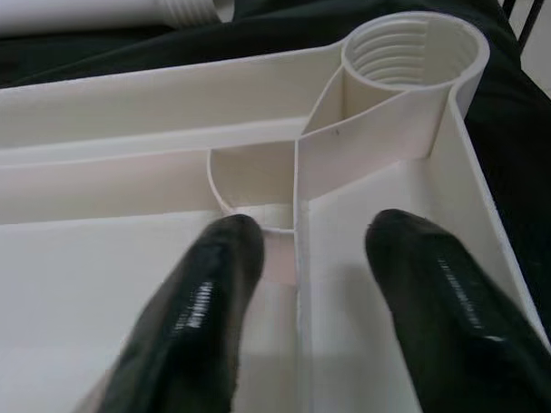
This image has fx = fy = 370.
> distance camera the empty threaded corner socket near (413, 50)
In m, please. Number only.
0.165
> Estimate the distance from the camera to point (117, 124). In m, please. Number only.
0.192
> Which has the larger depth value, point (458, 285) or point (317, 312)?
point (317, 312)
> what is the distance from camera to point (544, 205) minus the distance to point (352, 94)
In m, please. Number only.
-0.034
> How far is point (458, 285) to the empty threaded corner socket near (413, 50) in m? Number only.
0.137
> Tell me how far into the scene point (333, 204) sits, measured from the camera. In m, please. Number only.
0.147
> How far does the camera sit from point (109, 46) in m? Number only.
0.247
